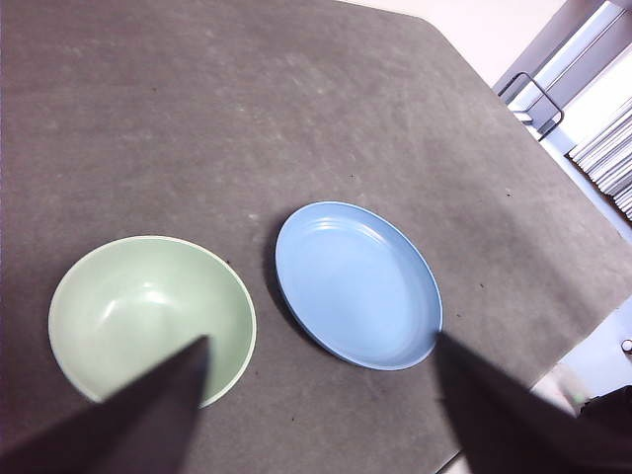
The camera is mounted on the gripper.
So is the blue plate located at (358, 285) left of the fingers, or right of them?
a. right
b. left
a.
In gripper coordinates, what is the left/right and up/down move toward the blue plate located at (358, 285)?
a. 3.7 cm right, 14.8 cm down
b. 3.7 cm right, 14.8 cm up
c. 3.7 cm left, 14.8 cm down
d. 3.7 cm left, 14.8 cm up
a.
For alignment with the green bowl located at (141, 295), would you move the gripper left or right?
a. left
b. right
a.
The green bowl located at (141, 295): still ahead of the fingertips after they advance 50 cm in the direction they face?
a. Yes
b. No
b.
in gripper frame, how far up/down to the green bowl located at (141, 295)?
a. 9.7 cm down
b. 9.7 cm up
a.
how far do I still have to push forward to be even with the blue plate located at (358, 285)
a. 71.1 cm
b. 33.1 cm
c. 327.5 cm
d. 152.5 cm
b.
